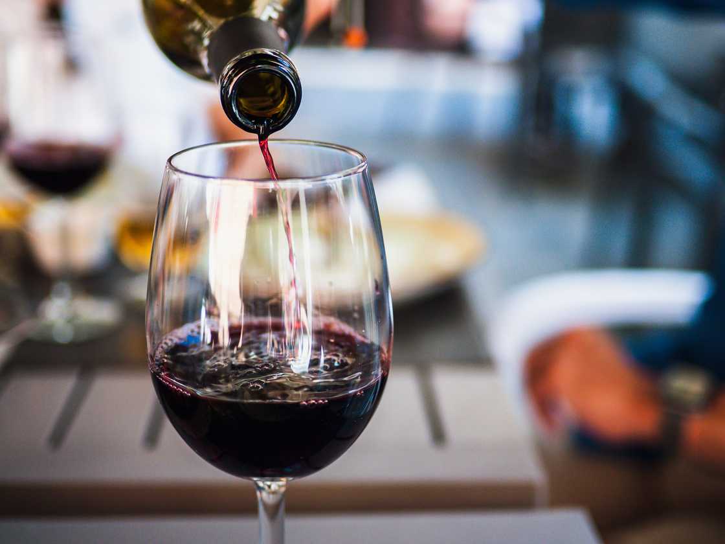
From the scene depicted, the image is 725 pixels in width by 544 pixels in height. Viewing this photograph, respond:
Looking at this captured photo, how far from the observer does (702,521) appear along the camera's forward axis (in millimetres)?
1261

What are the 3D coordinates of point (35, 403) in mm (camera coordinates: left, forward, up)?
(297, 779, -119)

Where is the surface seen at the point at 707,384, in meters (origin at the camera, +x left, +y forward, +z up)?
(-0.60, 1.49, -0.19)

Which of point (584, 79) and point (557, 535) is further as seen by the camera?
point (584, 79)

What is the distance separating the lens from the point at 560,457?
1.38m

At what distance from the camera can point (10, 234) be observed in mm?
1097

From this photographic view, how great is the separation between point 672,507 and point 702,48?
136 inches

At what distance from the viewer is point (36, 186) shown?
98cm

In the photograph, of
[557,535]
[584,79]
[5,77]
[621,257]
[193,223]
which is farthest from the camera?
[584,79]

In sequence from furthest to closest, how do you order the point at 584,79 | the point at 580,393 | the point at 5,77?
1. the point at 584,79
2. the point at 580,393
3. the point at 5,77

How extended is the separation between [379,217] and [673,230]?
11.7 ft

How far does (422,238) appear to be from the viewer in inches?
46.5

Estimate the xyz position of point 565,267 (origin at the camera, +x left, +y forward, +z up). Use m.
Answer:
(-0.86, 3.66, 0.02)

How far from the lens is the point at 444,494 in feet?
2.21

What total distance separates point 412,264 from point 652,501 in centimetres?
64

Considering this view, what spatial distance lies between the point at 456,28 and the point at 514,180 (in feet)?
4.60

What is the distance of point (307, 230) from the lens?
0.43 m

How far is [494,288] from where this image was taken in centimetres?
337

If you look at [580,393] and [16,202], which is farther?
[580,393]

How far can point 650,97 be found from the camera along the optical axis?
3.72m

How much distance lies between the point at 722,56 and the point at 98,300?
3.73 m

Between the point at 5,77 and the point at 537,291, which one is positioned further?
the point at 537,291

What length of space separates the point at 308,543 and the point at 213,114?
5.04 ft
